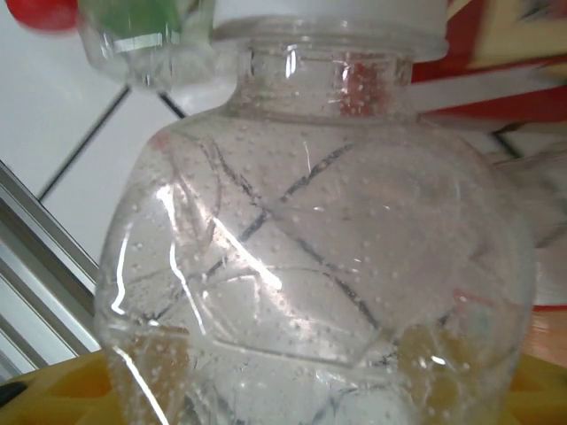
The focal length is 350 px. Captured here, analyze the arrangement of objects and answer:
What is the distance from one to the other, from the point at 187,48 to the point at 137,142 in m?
0.056

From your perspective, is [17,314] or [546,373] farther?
[17,314]

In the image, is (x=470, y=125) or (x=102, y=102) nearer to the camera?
(x=470, y=125)

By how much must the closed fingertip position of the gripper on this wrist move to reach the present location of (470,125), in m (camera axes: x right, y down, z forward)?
(0.082, -0.075, 0.062)

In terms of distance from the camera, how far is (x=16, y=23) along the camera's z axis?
19.2cm

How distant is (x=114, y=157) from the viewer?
7.59 inches

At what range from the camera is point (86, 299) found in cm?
20.8

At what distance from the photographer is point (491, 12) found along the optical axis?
9.5 cm

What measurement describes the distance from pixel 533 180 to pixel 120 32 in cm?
18.5

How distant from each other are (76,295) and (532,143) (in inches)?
10.03

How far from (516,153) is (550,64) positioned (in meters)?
0.070

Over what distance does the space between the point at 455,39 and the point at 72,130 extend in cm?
19.4

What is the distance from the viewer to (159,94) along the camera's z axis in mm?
184

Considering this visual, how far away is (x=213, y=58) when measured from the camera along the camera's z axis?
176 millimetres

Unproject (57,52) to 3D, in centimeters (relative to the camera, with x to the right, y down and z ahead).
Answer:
(-12.4, -9.0, 19.0)

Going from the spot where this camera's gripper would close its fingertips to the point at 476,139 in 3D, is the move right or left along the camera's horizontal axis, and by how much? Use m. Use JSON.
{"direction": "right", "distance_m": 0.087}

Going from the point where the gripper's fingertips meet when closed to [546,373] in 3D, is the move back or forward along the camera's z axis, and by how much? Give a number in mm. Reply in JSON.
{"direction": "back", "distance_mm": 29}

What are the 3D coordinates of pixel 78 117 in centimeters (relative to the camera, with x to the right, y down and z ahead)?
(-11.4, -5.5, 19.4)

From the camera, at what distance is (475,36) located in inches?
3.83

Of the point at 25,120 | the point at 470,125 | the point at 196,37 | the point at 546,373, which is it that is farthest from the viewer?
the point at 25,120

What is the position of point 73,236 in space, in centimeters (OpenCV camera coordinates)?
(-12.3, 1.2, 20.4)

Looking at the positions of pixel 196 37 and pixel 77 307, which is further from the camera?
pixel 77 307

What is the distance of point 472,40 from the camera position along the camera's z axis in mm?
98

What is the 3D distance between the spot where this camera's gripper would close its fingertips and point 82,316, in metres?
0.169

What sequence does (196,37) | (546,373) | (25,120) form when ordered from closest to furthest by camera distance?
1. (546,373)
2. (196,37)
3. (25,120)

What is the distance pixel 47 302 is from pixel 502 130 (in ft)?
0.867

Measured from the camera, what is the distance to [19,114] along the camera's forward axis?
0.200 meters
